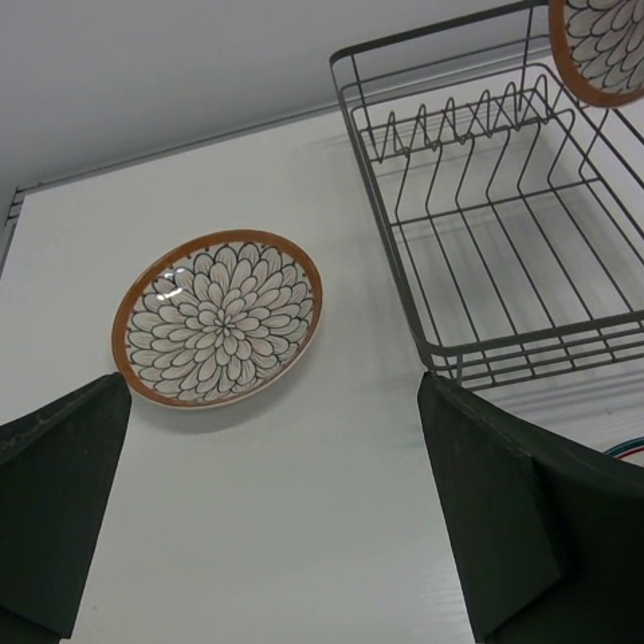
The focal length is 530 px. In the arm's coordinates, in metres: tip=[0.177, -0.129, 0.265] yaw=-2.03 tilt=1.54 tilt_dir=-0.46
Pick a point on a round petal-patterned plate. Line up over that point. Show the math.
Round petal-patterned plate: pixel (223, 314)
Spot straight below the gripper: (351, 589)
Error right in the image: about -0.107 m
Error up in the image: about 0.252 m
Image right, in the arm's axes = (cos(yaw), sin(yaw)) = (cos(-2.03), sin(-2.03)) = (-0.443, -0.896)
Image up, in the arm's axes = (-sin(yaw), cos(yaw)) = (0.896, -0.443)
Move = error right * image right + error up * image up = -0.107 * (-0.443, -0.896) + 0.252 * (0.896, -0.443) = (0.273, -0.016) m
Goal = tip + move = (0.177, -0.129) + (0.273, -0.016) = (0.450, -0.145) m
Distance to move = sqrt(0.273^2 + (-0.016)^2) = 0.273 m
Lined up before moving (within 0.02 m)? 0.273 >= 0.02, so no
